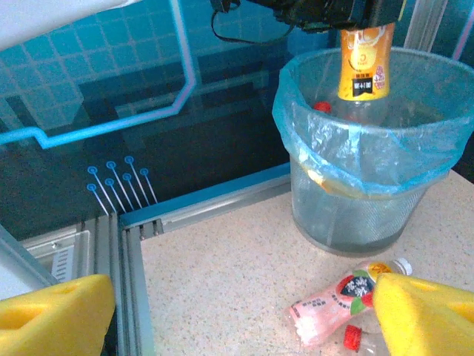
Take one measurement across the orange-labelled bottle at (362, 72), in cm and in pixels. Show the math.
Actual size ≈ 5.6 cm
Opposite edges: (340, 71), (389, 74)
Size in pixels = √((389 − 340)² + (74 − 71)²) = 49 px
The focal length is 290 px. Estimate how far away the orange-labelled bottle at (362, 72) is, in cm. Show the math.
Distance = focal length × actual size / size in pixels = 290 × 5.6 / 49 = 33.1 cm
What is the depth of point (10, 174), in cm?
52.4
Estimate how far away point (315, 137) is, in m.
0.35
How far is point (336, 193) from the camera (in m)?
0.39
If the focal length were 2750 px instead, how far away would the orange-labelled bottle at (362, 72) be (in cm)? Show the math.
Distance = focal length × actual size / size in pixels = 2750 × 5.6 / 49 = 314.3 cm
